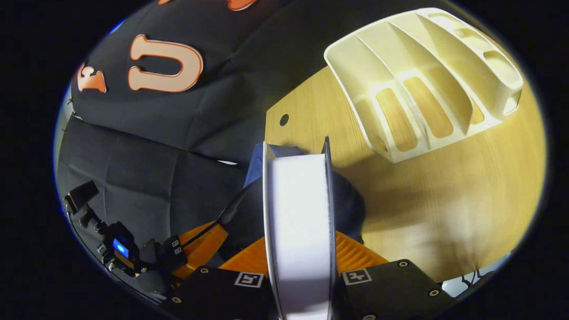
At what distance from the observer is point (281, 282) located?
0.242ft

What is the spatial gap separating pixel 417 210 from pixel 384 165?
130 millimetres

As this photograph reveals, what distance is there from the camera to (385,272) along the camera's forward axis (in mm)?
55

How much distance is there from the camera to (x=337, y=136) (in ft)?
1.405

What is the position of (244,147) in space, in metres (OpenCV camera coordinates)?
(-0.204, -0.074, 0.862)

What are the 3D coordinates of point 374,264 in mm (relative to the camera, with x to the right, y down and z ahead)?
(52, 68, 70)

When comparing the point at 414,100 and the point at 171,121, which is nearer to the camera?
the point at 414,100

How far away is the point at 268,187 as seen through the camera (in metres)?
0.095

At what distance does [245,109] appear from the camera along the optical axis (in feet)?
2.326

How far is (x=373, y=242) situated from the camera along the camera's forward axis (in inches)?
11.60

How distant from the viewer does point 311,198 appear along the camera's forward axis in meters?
0.090

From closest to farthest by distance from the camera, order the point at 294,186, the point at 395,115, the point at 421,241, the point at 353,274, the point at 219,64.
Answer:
1. the point at 353,274
2. the point at 294,186
3. the point at 421,241
4. the point at 395,115
5. the point at 219,64

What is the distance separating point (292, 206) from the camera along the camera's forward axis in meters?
0.090

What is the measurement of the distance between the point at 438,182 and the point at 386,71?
293 mm

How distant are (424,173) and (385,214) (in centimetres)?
12.6

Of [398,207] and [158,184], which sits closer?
[398,207]

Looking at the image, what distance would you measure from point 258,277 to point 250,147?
2.747 ft
